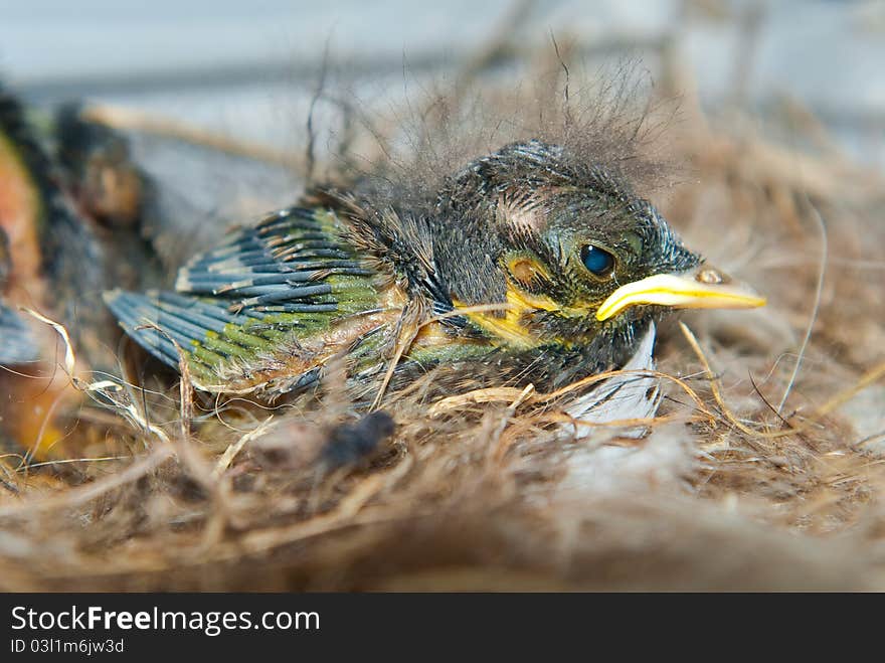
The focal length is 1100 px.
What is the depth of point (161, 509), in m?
0.097
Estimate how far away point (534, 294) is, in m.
0.110
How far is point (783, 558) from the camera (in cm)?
8.5
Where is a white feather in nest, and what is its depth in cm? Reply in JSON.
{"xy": [623, 457], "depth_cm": 10.0}
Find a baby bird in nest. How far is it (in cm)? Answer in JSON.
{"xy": [431, 286], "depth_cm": 11.1}
